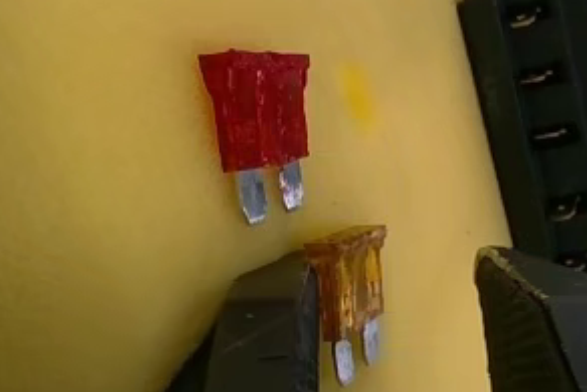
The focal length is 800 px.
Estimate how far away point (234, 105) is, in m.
0.091
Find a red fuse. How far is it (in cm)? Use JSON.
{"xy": [254, 85], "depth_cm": 9.2}
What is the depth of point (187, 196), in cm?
8.5
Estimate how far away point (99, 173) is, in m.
0.074
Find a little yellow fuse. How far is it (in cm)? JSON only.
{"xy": [344, 260], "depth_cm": 10.3}
